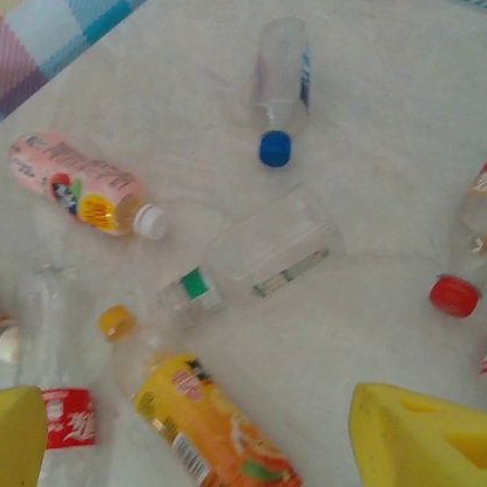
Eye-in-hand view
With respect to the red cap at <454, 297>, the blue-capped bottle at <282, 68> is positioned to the left in the frame.
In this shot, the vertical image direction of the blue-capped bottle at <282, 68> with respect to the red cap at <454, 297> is up.
